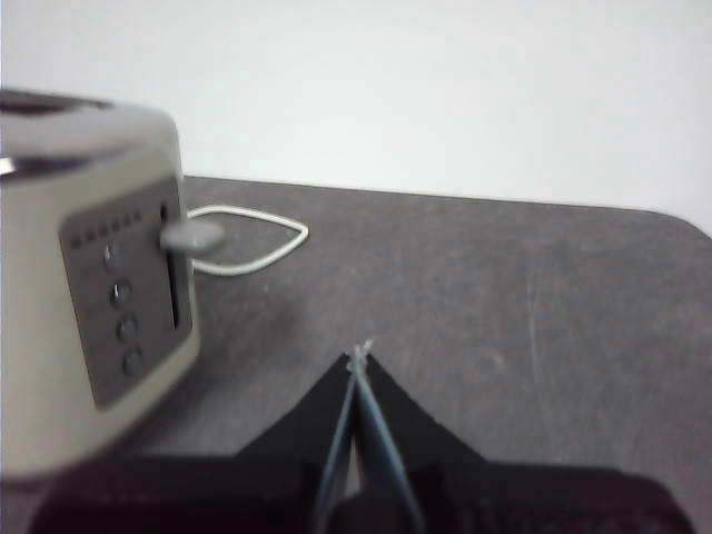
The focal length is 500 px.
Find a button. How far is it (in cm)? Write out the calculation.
Location: (131, 364)
Opposite edges: (132, 347), (132, 375)
Size in the image = 375 - 347 = 28 px
True size ~ 1.5 cm
Distance = focal length * true size / size in the image = 500 * 1.5 / 28 = 26.8 cm
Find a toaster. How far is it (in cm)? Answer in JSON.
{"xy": [100, 334], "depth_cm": 24.1}
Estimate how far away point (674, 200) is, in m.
0.711
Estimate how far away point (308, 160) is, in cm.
74.6
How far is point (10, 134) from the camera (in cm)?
22.1
